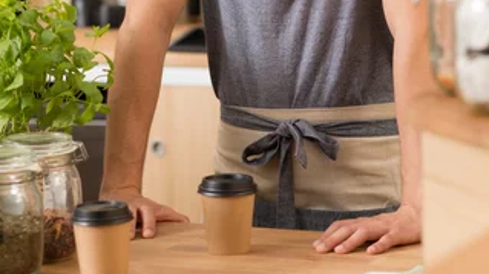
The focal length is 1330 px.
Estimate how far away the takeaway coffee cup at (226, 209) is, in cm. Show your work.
Edges: (226, 173), (226, 255)
True size: about 11.5 cm
Size in pixels = 255 - 173 = 82 px
Distance from the camera = focal length * true size / size in pixels = 1330 * 11.5 / 82 = 186.5 cm
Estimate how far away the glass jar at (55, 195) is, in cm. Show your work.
Edges: (32, 133), (67, 259)
True size: about 18.3 cm
Size in pixels = sqrt((67 - 32)^2 + (259 - 133)^2) = 131 px
Distance from the camera = focal length * true size / size in pixels = 1330 * 18.3 / 131 = 185.8 cm
